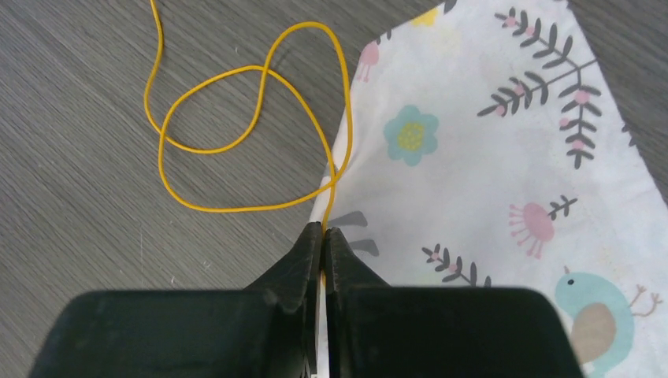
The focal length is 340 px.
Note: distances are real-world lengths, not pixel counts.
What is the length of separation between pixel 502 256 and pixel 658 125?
84 mm

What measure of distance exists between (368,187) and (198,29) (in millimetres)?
123

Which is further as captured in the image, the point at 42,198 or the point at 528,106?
the point at 42,198

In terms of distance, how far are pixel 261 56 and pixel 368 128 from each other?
6.7cm

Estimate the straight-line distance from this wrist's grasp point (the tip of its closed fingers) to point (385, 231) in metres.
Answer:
0.031

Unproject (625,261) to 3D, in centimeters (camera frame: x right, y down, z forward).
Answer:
(12.6, 2.9, 14.4)

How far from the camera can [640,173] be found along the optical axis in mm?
142

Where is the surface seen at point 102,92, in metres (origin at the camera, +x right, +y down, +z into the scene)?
(-0.130, -0.057, 0.192)

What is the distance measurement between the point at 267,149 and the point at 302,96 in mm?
32

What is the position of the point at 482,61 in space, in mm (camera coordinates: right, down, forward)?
(68, -59, 152)

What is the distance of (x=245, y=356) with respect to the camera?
1.27 inches

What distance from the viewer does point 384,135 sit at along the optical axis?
0.522 ft

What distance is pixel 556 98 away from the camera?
14.7cm

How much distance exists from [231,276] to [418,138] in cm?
11.8

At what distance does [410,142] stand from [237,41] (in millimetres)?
103

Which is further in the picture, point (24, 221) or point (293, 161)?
point (24, 221)

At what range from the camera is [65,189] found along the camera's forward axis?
0.651ft

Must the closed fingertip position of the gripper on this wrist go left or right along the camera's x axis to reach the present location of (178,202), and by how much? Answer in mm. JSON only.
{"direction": "left", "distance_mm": 79}

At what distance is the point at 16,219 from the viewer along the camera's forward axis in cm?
20.6

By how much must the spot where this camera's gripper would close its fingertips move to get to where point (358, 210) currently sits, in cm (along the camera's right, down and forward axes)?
(1.6, -1.0, 1.2)

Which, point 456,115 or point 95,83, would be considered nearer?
point 456,115

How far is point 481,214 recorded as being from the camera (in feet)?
0.504

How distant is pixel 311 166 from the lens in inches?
6.69

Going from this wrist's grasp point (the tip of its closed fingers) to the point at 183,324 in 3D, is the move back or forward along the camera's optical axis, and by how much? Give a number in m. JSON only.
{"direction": "back", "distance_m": 0.117}

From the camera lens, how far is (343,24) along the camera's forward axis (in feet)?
0.542
